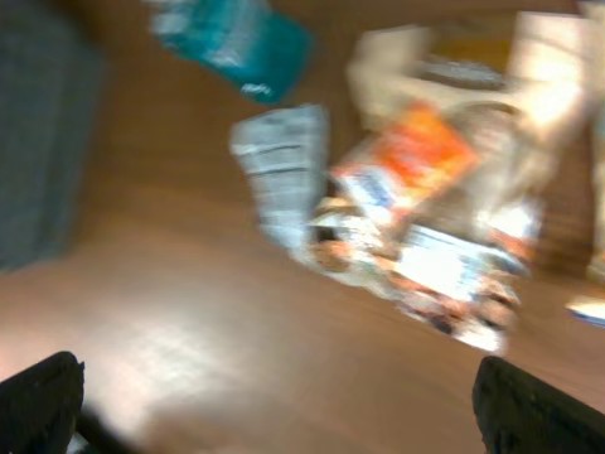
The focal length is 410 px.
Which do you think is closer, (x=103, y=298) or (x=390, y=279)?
(x=390, y=279)

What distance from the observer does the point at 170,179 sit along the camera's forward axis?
46.9 centimetres

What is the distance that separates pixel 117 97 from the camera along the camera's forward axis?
0.538 meters

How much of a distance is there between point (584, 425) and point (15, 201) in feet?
1.931

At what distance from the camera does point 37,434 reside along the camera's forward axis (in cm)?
7.7

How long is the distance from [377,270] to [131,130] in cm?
38.0

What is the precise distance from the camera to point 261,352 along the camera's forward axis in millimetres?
384

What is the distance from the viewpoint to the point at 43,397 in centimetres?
7.7

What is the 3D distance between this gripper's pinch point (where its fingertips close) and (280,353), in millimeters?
292

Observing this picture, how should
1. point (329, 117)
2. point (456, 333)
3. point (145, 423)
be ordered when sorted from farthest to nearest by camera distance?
point (145, 423) → point (329, 117) → point (456, 333)

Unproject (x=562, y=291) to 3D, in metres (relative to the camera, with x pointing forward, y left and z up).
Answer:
(0.277, -0.169, -0.042)

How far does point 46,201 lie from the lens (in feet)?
1.726

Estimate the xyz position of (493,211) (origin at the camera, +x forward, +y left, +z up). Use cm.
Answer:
(27.3, -12.3, 1.0)

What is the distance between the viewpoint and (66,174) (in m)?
0.546

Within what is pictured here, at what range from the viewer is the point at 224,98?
1.444ft

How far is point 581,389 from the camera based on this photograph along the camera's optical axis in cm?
26.6

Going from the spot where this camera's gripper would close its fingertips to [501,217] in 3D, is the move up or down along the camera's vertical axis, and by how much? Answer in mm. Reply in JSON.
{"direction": "up", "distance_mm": 41}

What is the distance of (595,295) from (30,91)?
59.8cm

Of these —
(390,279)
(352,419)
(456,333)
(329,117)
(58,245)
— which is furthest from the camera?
(58,245)

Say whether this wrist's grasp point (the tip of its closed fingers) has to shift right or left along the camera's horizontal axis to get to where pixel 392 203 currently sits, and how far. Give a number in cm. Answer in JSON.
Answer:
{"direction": "right", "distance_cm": 6.4}

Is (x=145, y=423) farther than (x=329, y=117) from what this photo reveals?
Yes

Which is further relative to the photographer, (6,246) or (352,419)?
(6,246)

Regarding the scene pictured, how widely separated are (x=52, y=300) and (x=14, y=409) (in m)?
0.589

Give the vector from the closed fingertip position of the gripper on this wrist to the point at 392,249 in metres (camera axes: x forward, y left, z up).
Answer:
(0.203, -0.070, 0.019)

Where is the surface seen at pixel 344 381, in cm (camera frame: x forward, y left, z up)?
(34.2, -3.5, -12.8)

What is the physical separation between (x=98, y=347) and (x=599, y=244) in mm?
523

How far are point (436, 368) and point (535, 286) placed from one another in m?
0.090
